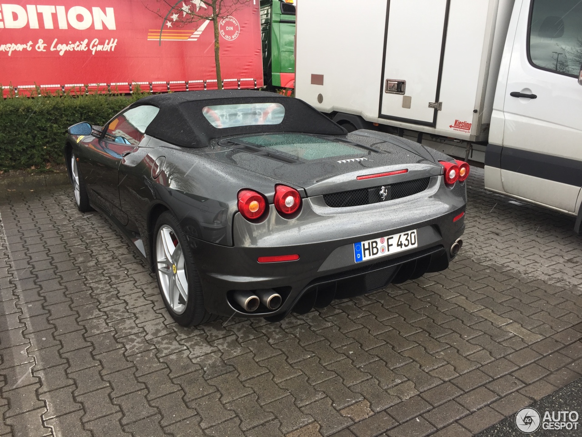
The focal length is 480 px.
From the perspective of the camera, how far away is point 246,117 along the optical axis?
12.4ft

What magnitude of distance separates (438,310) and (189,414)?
1.93 m

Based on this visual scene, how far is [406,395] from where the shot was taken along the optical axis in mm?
2555

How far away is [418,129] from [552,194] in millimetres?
1853

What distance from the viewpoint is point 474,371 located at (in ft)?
9.06

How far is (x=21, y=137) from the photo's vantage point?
22.6ft

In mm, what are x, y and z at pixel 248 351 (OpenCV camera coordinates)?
(-264, 824, 2967)

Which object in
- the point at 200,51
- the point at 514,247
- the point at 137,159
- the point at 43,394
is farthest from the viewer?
the point at 200,51

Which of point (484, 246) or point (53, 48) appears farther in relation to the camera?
point (53, 48)

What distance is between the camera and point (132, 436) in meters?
2.27

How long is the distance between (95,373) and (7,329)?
928mm

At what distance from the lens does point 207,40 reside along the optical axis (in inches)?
475

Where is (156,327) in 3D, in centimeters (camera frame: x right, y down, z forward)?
(-91, 74, 324)

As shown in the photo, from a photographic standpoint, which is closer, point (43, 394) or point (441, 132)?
point (43, 394)

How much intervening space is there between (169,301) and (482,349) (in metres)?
2.06

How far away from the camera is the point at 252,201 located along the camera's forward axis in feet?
8.19

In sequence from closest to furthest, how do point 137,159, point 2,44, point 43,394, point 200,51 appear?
point 43,394
point 137,159
point 2,44
point 200,51

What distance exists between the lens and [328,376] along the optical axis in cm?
272

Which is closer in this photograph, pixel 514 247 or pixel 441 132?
pixel 514 247

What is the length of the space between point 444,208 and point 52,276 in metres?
3.16

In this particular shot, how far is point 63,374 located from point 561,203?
14.7 feet

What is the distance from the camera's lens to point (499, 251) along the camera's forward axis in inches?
179

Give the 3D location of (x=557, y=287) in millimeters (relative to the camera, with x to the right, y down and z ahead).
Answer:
(2134, 555, 3830)
